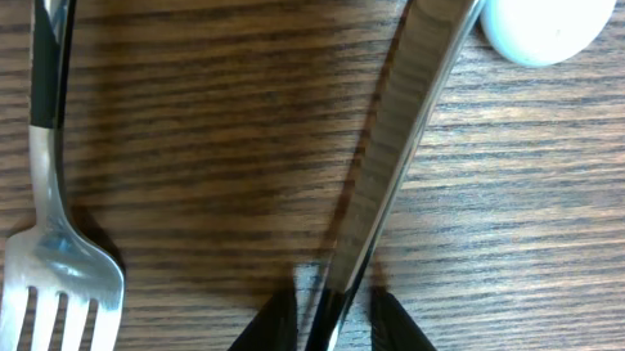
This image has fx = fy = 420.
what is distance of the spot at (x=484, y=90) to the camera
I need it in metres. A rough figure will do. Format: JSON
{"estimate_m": 0.08}

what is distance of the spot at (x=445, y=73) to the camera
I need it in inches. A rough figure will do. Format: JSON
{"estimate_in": 3}

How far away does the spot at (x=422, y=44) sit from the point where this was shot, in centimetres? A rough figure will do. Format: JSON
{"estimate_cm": 7}

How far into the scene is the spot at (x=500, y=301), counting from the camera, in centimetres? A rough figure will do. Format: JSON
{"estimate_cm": 10}

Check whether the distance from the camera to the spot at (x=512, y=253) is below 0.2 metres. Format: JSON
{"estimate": true}

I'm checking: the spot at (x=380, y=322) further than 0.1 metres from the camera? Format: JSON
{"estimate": false}

